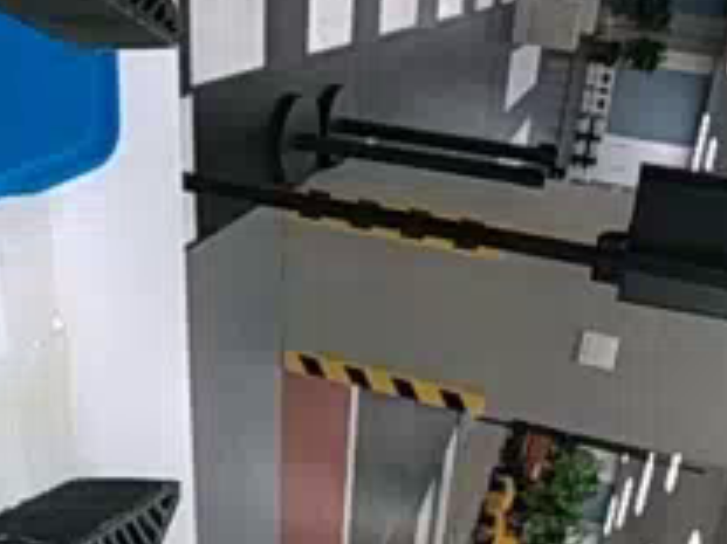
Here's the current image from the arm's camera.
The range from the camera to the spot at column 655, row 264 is 1.60 m.
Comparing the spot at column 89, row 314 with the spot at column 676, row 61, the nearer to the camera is the spot at column 89, row 314.
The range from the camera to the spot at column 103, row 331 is 0.62 m.
